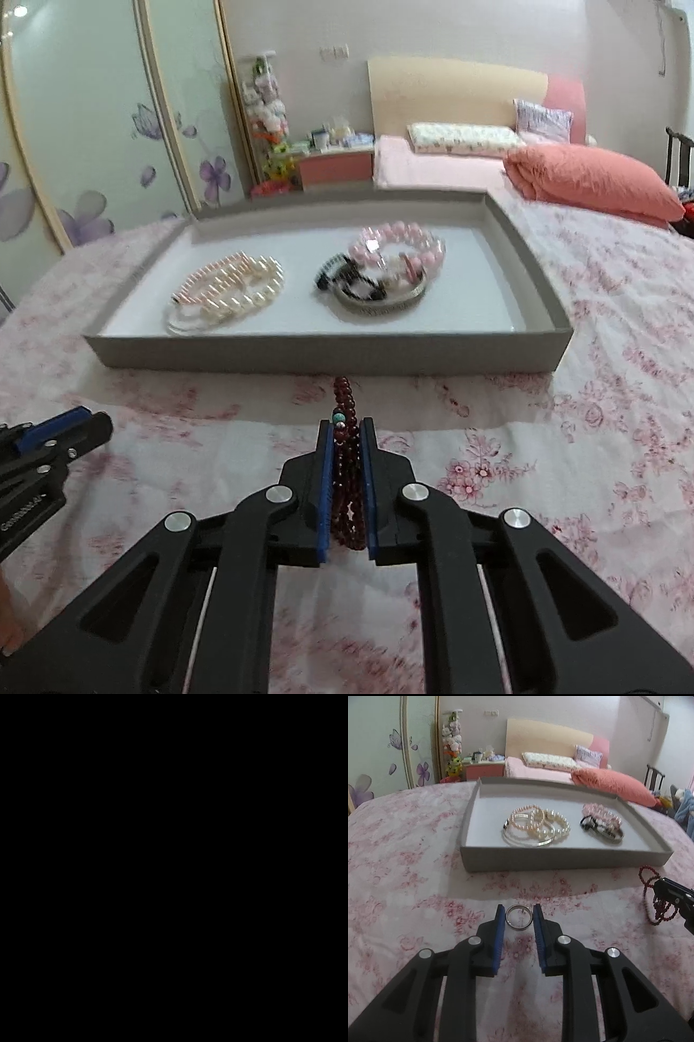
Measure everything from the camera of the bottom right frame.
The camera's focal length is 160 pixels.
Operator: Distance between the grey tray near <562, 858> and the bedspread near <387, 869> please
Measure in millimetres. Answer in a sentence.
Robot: The direct distance between the grey tray near <562, 858> and the bedspread near <387, 869> works out to 210 mm.
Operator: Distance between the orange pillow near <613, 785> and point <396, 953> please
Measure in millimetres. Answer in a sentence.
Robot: The direct distance between the orange pillow near <613, 785> and point <396, 953> works out to 1407 mm.
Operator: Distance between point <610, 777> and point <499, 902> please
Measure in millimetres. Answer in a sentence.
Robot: The direct distance between point <610, 777> and point <499, 902> works out to 1362 mm.
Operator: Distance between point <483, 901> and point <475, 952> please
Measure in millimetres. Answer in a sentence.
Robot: The direct distance between point <483, 901> and point <475, 952> works out to 77 mm.
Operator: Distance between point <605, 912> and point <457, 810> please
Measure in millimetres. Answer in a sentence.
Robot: The direct distance between point <605, 912> and point <457, 810> works out to 261 mm.
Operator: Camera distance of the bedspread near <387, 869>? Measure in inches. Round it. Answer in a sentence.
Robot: Seen from the camera, the bedspread near <387, 869> lies at a depth of 6 in.
